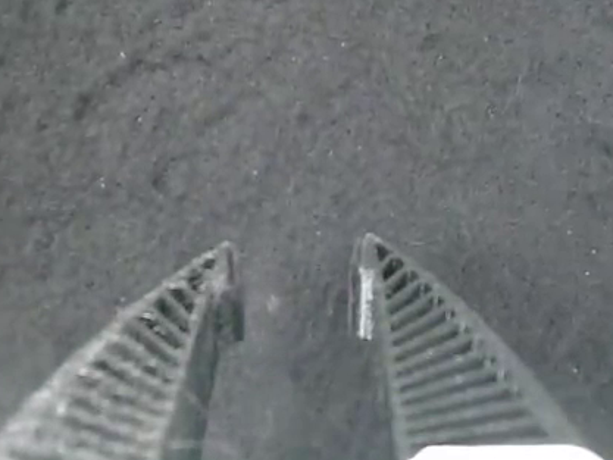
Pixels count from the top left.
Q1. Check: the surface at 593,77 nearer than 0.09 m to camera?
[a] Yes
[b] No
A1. b

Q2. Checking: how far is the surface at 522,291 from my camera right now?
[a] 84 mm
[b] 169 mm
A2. b

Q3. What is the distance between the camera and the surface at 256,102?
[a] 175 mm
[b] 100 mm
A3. a

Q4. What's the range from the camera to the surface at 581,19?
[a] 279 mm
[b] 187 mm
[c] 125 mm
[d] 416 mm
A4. b

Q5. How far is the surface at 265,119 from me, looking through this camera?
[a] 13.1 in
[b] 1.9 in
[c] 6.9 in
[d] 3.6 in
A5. c

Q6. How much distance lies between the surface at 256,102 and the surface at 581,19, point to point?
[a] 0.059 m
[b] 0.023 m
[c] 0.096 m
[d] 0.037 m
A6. c

